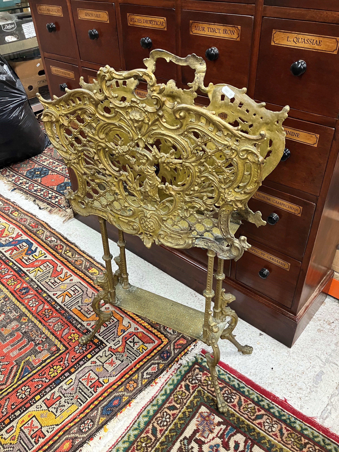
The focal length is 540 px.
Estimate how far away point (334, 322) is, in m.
1.605
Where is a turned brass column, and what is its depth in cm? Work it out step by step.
Location: (209, 290)
Edge pixels: (205, 338), (211, 250)
Size in pixels = sqrt((211 - 205)^2 + (338 - 250)^2) = 88 px
Actual size: about 20.8 cm
Distance = focal length * actual size / size in pixels = 540 * 20.8 / 88 = 127.6 cm
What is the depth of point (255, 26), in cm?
118.7
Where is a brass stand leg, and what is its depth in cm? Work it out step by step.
Location: (212, 332)
Edge pixels: (208, 251), (221, 412)
Size in pixels = sqrt((221 - 208)^2 + (412 - 251)^2) = 162 px
Actual size: about 39.7 cm
Distance = focal length * actual size / size in pixels = 540 * 39.7 / 162 = 132.3 cm
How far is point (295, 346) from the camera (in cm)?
153.2
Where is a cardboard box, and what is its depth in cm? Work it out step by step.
Location: (30, 75)
Edge pixels: (24, 61), (38, 91)
Size in pixels = sqrt((38 - 24)^2 + (91 - 61)^2) = 33 px
Actual size: about 17.0 cm
Distance = focal length * actual size / size in pixels = 540 * 17.0 / 33 = 278.2 cm
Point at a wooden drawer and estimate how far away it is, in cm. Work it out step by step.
Location: (220, 39)
Edge pixels: (184, 10), (247, 85)
Size in pixels = sqrt((247 - 184)^2 + (85 - 10)^2) = 98 px
Actual size: about 22.8 cm
Distance = focal length * actual size / size in pixels = 540 * 22.8 / 98 = 125.6 cm
